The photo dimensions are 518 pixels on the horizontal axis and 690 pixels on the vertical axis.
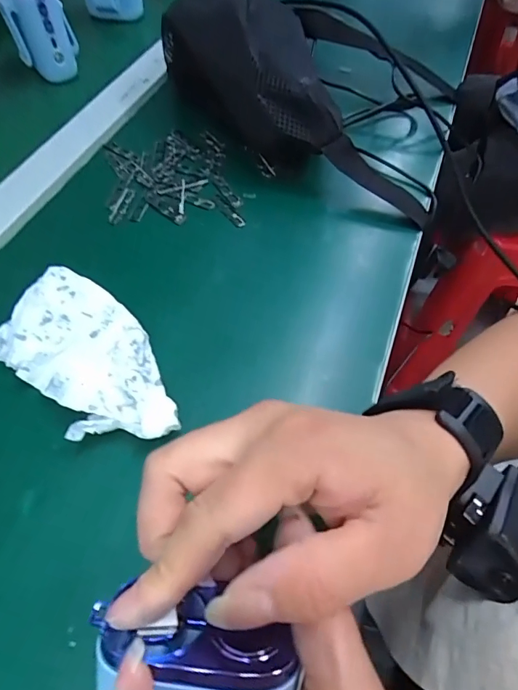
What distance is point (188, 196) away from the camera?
38.5 centimetres

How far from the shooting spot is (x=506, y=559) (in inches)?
7.09

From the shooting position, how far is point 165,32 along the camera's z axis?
1.399ft

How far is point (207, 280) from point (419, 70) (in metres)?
0.331

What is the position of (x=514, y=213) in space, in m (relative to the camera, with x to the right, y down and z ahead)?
(0.427, -0.219, 0.743)

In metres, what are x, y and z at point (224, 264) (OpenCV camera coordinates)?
(-0.026, -0.063, 0.358)

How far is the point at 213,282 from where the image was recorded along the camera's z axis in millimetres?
360

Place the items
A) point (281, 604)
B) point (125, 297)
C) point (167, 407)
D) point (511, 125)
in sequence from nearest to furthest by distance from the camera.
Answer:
1. point (281, 604)
2. point (167, 407)
3. point (125, 297)
4. point (511, 125)

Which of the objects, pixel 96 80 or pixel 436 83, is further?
pixel 96 80

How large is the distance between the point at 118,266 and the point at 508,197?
66.7 centimetres

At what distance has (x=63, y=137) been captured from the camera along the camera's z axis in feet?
1.452

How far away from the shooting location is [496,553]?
18.1 cm

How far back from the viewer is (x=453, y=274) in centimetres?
81.5

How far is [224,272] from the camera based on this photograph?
35.8cm

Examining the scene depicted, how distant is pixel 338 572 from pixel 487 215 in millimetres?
754

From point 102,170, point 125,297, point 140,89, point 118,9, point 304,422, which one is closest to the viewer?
point 304,422

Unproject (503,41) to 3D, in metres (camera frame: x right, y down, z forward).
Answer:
(0.816, -1.012, 1.508)

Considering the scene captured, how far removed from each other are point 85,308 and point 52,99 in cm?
34.0

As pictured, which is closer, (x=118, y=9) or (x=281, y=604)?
(x=281, y=604)

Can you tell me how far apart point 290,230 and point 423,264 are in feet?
0.391

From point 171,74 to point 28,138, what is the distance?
187mm

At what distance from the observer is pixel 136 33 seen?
23.40 inches

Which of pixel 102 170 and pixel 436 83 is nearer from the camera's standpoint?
pixel 102 170
